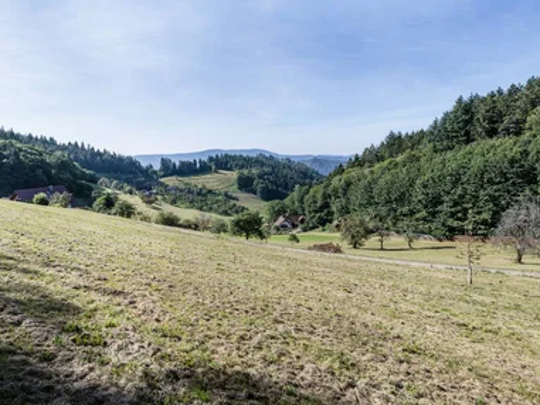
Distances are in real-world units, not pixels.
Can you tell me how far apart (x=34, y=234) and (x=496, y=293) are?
85.2 feet

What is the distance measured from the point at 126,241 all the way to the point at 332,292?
14.1 metres

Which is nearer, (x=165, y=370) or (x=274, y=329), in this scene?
(x=165, y=370)

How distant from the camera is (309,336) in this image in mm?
9704

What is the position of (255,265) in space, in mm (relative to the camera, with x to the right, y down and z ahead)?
(-709, 4002, 22426)

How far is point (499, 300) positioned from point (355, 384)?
15.0 meters

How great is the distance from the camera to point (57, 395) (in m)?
5.84

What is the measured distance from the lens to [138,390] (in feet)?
20.5

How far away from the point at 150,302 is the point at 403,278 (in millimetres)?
18407

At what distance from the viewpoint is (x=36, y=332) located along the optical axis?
7765 millimetres

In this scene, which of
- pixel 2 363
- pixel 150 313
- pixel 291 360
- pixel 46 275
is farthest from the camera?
pixel 46 275

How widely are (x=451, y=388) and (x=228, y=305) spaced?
7.02 metres

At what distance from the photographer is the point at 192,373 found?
6987mm

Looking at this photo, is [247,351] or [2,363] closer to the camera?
[2,363]

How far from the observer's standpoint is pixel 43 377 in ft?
20.6

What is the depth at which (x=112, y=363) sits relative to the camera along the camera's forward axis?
7018 mm

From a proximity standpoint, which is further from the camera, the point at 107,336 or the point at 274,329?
the point at 274,329

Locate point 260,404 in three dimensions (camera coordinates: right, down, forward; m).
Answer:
(-0.12, 3.55, 6.22)

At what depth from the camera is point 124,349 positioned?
25.1 ft

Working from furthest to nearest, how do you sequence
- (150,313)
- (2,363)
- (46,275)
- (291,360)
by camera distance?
(46,275), (150,313), (291,360), (2,363)

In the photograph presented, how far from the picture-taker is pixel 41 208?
129 ft

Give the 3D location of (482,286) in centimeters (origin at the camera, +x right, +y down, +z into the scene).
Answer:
(1470, 585, 2217)

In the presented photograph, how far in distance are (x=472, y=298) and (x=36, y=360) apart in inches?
747
